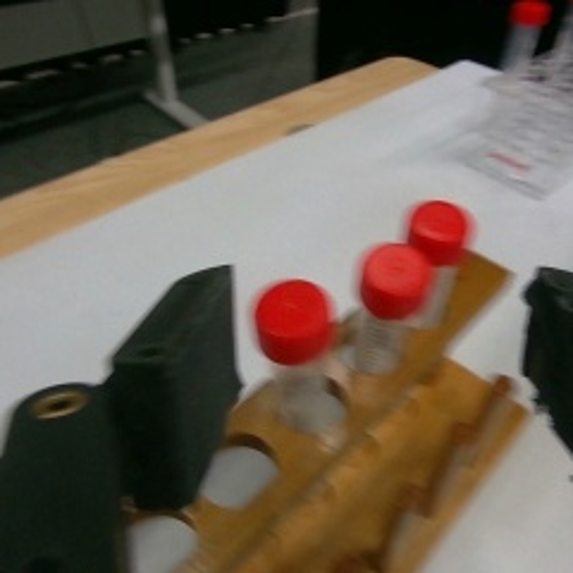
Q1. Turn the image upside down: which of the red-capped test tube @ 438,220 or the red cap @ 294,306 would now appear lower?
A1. the red-capped test tube

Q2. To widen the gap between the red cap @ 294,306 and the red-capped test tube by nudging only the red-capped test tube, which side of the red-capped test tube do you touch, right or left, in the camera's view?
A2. left

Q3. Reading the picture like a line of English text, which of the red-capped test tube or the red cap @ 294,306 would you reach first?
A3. the red cap

